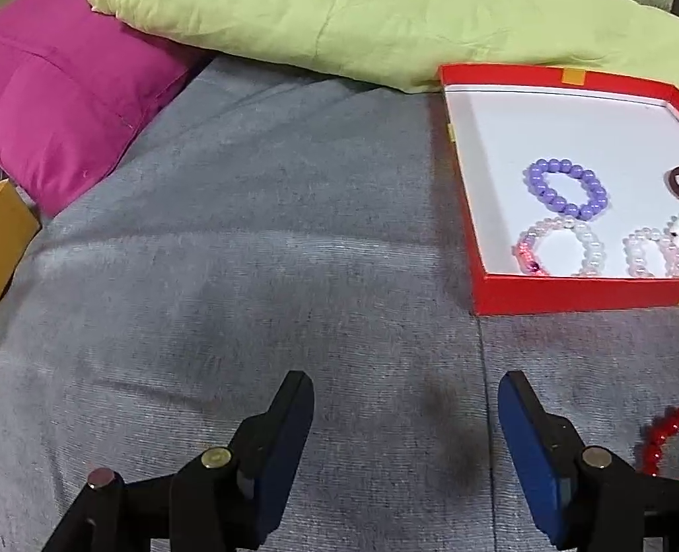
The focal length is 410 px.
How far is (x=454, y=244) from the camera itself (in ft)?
0.753

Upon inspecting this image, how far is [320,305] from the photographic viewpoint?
0.693 ft

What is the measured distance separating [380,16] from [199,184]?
22.1 centimetres

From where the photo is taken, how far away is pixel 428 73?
0.343 meters

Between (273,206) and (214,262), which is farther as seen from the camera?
(273,206)

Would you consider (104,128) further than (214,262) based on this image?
Yes

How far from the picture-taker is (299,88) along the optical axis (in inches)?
14.91

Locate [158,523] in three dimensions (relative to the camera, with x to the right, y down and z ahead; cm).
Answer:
(-4.0, 5.1, 6.7)

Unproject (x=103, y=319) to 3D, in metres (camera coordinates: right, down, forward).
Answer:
(-0.151, 0.027, 0.225)

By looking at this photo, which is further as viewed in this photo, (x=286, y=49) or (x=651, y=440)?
(x=286, y=49)

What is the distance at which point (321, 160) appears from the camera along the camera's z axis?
29.8cm

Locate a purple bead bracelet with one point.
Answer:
(564, 187)

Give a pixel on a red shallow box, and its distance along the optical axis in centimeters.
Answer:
(641,293), 16.5 centimeters

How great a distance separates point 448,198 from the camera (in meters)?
0.256

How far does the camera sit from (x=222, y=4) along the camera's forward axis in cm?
31.6

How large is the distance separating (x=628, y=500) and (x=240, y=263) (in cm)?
22.1

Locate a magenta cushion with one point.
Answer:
[39,86]

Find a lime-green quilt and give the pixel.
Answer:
[403, 13]

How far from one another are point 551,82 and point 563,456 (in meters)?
0.377

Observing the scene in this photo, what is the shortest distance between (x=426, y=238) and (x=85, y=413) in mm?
224

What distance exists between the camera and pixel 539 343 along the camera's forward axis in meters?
0.177
